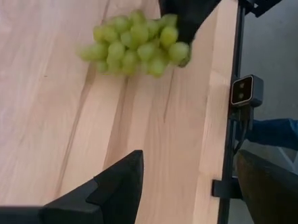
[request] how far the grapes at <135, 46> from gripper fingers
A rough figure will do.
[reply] Right now, the grapes at <135, 46> is 19 cm from the gripper tips.
